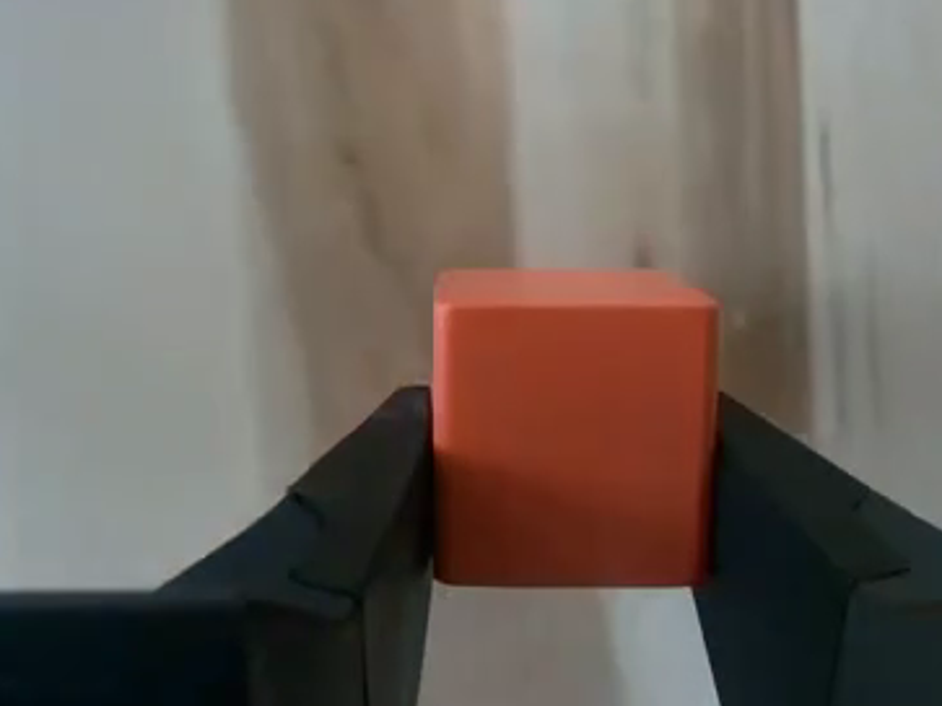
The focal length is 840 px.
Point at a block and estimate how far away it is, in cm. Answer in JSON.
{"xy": [574, 351], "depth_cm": 9.2}
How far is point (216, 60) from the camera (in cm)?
13.2
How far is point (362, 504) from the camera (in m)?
0.072
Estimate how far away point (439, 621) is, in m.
0.137
